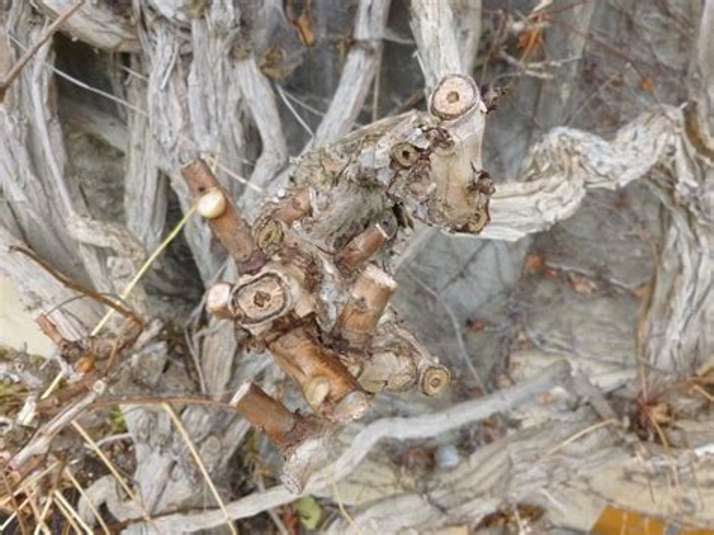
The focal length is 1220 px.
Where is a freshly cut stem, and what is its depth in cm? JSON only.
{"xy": [226, 219], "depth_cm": 40.4}
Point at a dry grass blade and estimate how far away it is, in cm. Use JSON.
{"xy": [146, 265], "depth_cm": 50.6}
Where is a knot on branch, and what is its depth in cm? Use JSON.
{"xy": [339, 265], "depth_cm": 42.3}
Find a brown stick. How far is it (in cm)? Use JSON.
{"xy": [77, 285], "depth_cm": 49.2}
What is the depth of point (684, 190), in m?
0.550
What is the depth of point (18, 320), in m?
0.603
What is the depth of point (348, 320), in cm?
40.4
